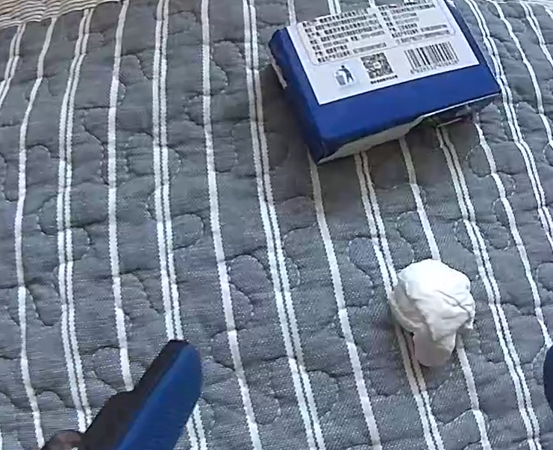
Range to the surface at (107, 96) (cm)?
19 centimetres.
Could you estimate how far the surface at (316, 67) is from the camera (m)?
0.18 metres.
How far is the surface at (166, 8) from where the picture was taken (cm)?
21 centimetres.
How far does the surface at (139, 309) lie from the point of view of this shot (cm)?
17 centimetres.
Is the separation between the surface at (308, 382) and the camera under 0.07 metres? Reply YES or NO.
NO.
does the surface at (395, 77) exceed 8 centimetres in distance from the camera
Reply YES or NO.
YES.
